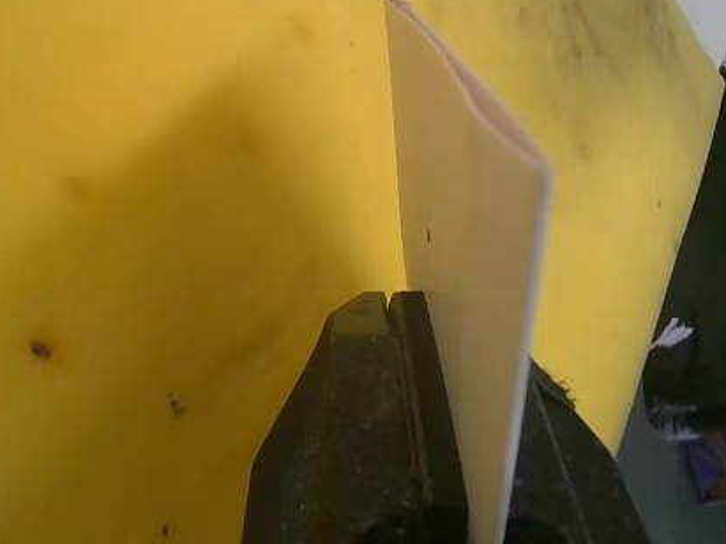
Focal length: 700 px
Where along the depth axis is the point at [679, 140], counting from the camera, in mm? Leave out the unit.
292

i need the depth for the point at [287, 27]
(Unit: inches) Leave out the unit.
5.7

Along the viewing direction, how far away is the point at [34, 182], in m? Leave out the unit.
0.096

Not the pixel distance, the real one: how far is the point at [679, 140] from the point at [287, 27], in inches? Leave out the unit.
8.2

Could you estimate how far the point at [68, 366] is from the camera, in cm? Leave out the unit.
9.1

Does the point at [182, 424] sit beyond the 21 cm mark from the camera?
no

